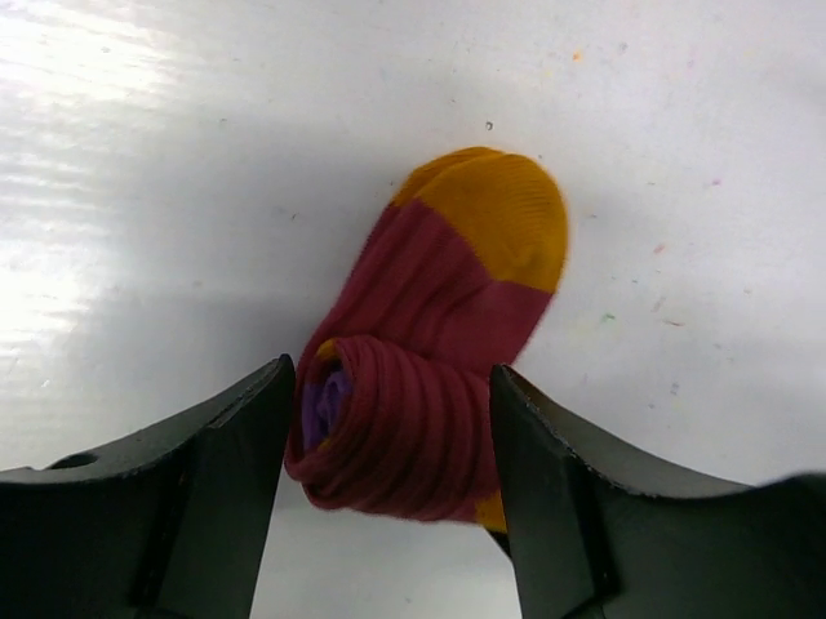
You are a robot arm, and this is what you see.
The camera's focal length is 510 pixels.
The estimated length of the striped sock is 12.3 cm.
